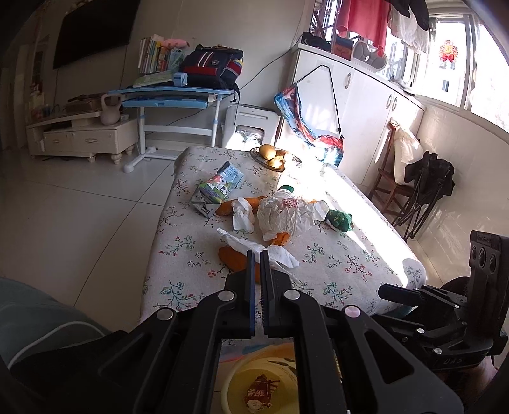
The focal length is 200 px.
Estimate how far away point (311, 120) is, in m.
1.21
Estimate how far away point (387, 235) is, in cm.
35.9
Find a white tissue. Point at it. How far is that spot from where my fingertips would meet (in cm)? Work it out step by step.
Where the fingertips would meet: at (253, 258), depth ~ 13.1 cm
White tissue: at (242, 210), depth ~ 31.0 cm
Ahead = object depth - fingertip depth = 31.0 - 13.1 = 17.9 cm
Right of the fingertips ~ -1.6 cm
Down from the fingertips ~ -2.9 cm
Distance = sqrt(ahead**2 + right**2 + down**2) = sqrt(17.9**2 + (-1.6)**2 + (-2.9)**2) = 18.2 cm
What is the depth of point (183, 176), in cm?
40.2
